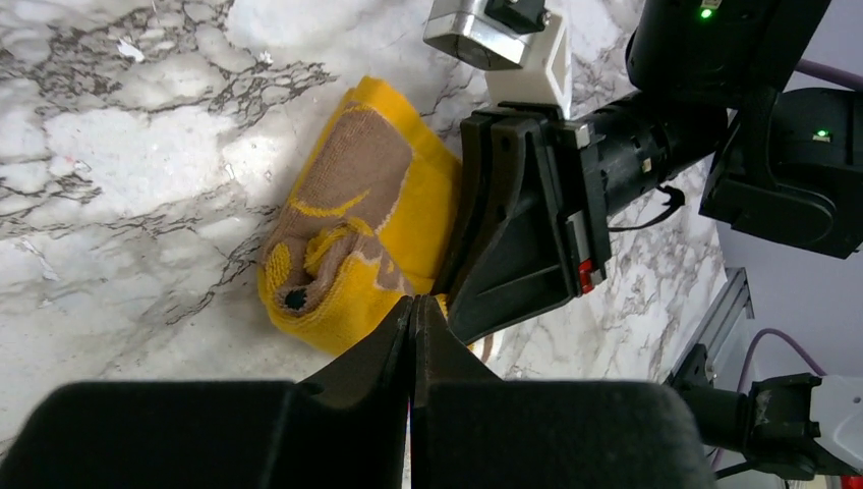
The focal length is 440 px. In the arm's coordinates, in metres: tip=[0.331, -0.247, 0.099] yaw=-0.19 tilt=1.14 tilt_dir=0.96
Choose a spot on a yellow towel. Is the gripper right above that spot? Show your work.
Yellow towel: pixel (354, 247)
Where the gripper would land: (350, 303)
Gap right in the image ≈ 0.004 m
Gap up in the image ≈ 0.023 m
Image right, in the arm's axes = (cos(yaw), sin(yaw)) = (cos(-0.19), sin(-0.19)) = (0.982, -0.189)
Image up, in the arm's axes = (-sin(yaw), cos(yaw)) = (0.189, 0.982)
Move = gap right · image right + gap up · image up = 0.004 · (0.982, -0.189) + 0.023 · (0.189, 0.982) = (0.008, 0.022) m
Goal = tip + move = (0.331, -0.247) + (0.008, 0.022) = (0.339, -0.225) m
Length of the move = √(0.008² + 0.022²) = 0.023 m
Lined up (within 0.02 m)? 0.023 ≥ 0.02, so no
